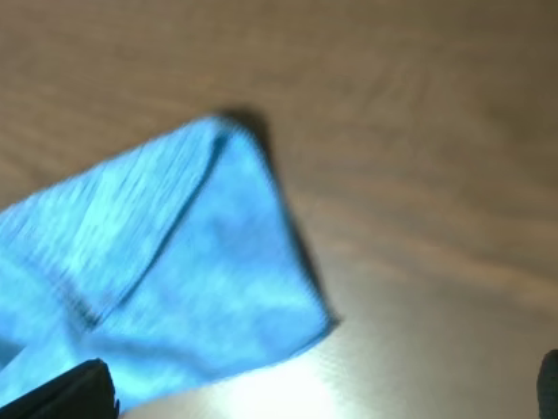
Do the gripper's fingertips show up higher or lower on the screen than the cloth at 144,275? Lower.
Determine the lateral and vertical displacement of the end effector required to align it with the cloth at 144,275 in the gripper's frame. Left: 10.7 centimeters and down: 6.7 centimeters.
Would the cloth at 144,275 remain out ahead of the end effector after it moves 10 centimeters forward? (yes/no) Yes.
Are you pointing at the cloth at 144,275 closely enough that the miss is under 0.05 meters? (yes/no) No.
